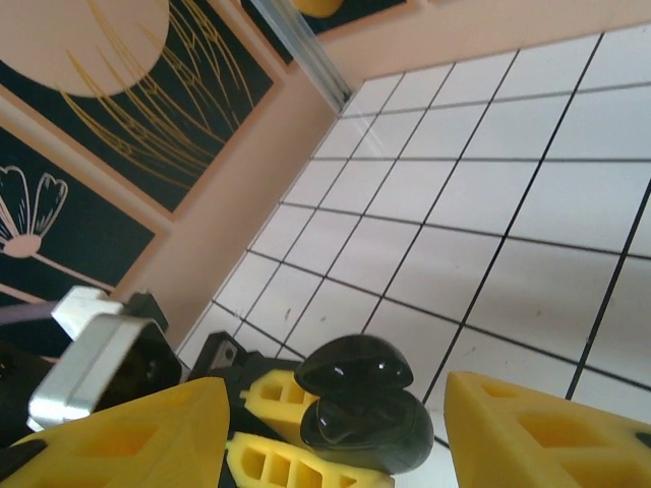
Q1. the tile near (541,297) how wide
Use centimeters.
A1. roughly 9.3 centimeters

